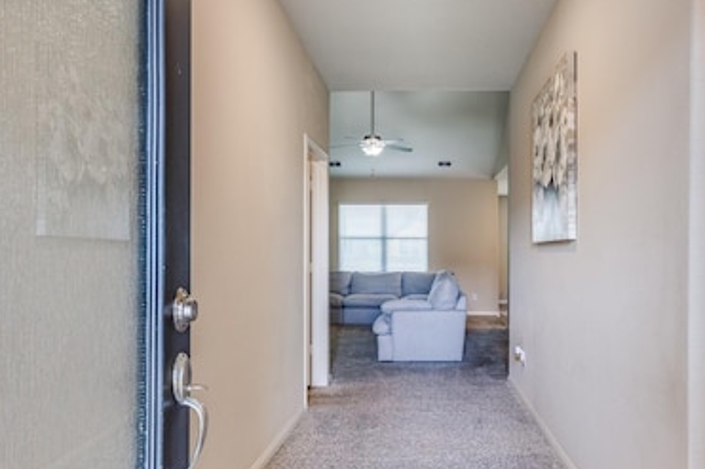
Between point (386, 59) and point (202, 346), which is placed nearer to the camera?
point (202, 346)

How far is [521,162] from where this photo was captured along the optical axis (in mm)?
4103

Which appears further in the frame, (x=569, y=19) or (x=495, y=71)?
(x=495, y=71)

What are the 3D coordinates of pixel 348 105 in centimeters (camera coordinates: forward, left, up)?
(696, 1, 159)

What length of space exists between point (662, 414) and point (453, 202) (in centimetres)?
883

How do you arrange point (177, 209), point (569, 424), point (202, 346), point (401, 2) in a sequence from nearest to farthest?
point (177, 209)
point (202, 346)
point (569, 424)
point (401, 2)

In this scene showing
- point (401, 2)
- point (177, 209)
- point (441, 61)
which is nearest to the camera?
point (177, 209)

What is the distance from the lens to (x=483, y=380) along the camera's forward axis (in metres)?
4.65

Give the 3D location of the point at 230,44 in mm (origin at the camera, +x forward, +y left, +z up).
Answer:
(2483, 504, 808)

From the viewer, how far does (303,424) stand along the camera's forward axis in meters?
3.55

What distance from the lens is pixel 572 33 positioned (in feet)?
8.73

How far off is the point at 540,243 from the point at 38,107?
3.01 m

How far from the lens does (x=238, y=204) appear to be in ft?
8.42

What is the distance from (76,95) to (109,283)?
26 centimetres

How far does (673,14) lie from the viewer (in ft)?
5.05

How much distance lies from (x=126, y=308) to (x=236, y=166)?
172 centimetres

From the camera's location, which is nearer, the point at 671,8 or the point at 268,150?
the point at 671,8

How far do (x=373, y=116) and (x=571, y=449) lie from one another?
5.46 meters

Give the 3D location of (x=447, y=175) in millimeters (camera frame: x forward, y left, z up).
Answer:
(10096, -1783, 1073)

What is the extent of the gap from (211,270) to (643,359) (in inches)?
62.5

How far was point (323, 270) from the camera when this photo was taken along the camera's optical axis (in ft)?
15.5

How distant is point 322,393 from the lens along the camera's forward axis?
14.3 feet

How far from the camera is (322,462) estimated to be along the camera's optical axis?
9.43ft
